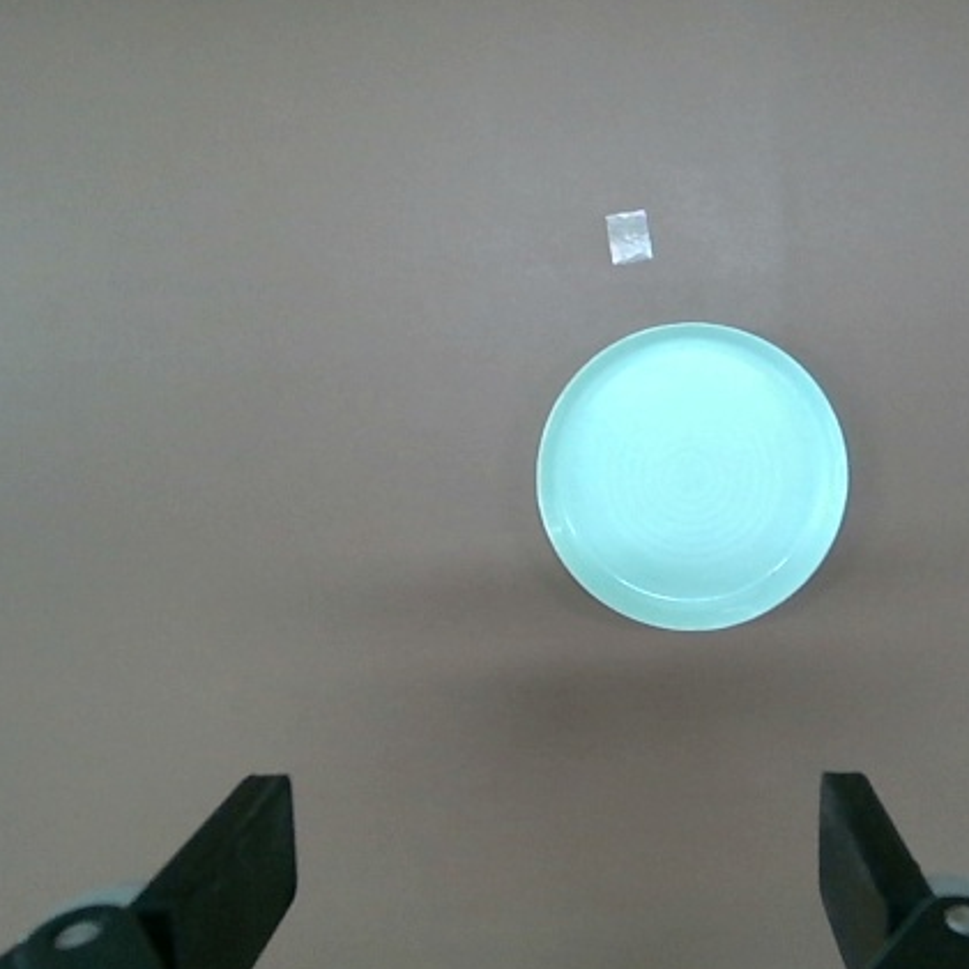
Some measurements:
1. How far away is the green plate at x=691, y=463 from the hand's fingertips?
38.5 cm
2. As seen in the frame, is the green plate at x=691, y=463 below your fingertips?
no
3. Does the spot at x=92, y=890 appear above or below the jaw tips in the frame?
below
